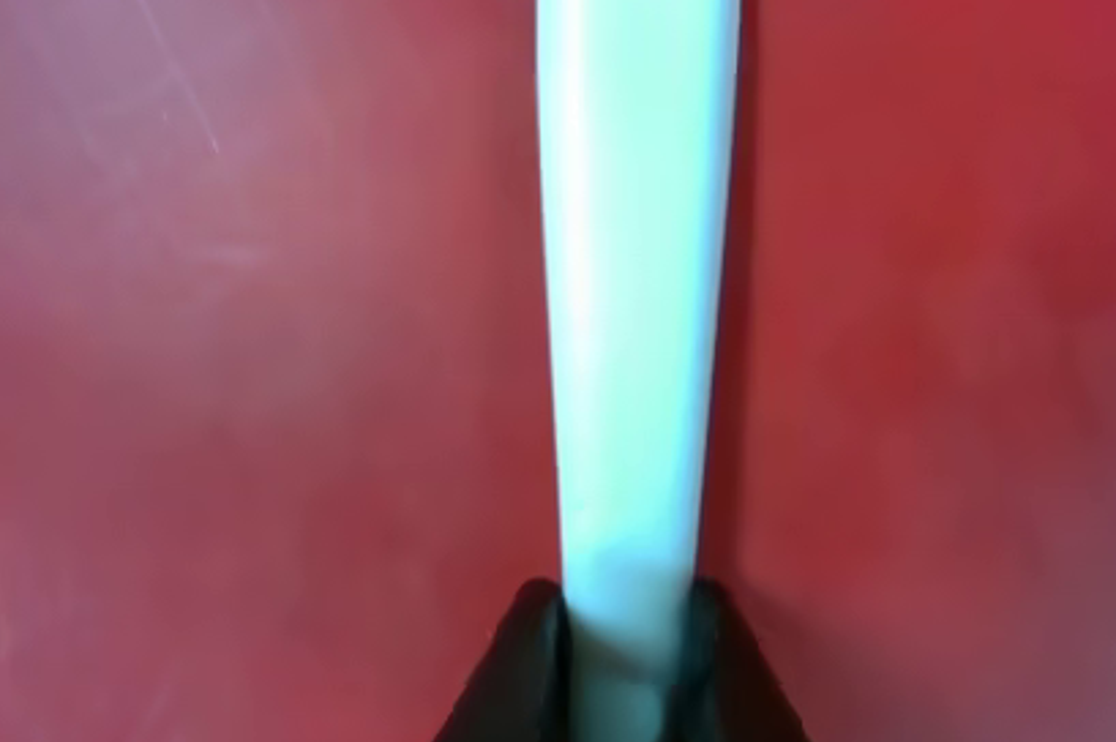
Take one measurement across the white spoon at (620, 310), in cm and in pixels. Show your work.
True span ≈ 1.7 cm
Edges: (549, 310), (716, 310)
Apparent span = 716 − 549 = 167 px
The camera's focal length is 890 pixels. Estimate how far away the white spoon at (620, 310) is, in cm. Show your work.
Depth = focal length × true span ÷ apparent span = 890 × 1.7 ÷ 167 = 9.1 cm
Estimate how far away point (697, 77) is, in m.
0.09
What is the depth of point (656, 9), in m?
0.09
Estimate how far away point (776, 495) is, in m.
0.10
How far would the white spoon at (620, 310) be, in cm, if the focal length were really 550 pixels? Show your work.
Depth = focal length × true span ÷ apparent span = 550 × 1.7 ÷ 167 = 5.6 cm
